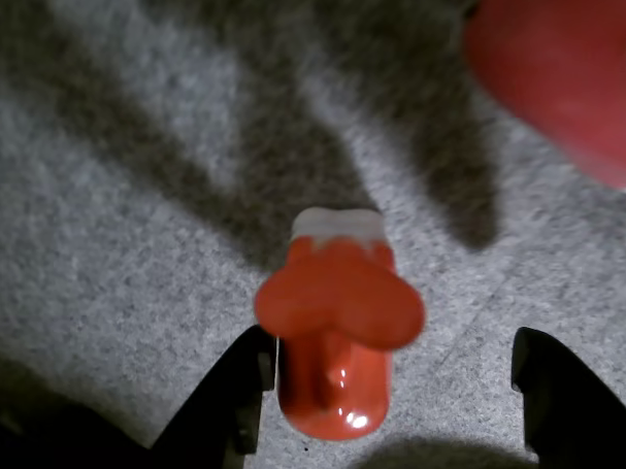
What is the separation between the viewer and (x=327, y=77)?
9.7 centimetres

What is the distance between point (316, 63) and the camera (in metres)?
0.095

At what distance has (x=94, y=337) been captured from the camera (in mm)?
166

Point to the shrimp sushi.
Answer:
(336, 331)

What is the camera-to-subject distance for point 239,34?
0.092 m
